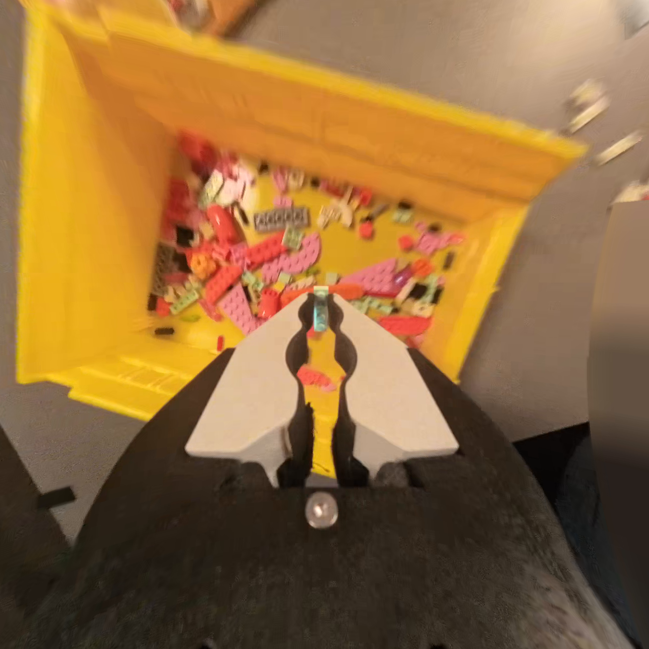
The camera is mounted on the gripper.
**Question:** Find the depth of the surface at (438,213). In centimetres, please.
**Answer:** 23.3

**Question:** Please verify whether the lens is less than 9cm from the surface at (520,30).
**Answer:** No.

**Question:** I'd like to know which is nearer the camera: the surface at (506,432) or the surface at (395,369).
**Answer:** surface at (395,369)

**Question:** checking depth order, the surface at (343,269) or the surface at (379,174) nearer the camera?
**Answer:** surface at (379,174)

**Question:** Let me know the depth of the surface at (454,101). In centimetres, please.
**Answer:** 21.8

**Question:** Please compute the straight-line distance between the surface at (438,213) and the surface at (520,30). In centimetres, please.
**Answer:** 13.9

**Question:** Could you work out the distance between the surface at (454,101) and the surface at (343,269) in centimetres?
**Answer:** 15.8

